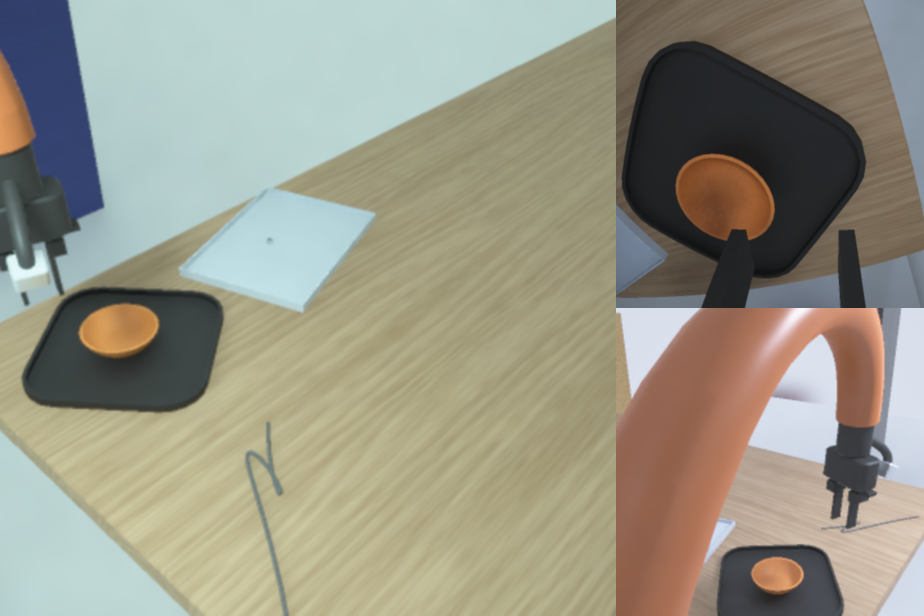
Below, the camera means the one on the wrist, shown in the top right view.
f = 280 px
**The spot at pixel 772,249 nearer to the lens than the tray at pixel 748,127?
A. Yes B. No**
B

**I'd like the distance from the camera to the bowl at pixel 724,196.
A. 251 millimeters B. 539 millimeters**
A

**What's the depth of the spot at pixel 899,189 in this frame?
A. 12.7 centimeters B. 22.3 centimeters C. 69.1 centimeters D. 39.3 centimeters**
B

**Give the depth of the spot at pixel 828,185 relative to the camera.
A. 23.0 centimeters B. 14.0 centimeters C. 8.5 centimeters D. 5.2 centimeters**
A

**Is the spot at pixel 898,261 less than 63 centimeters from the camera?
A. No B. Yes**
A

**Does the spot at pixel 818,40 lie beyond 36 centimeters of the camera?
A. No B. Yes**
A

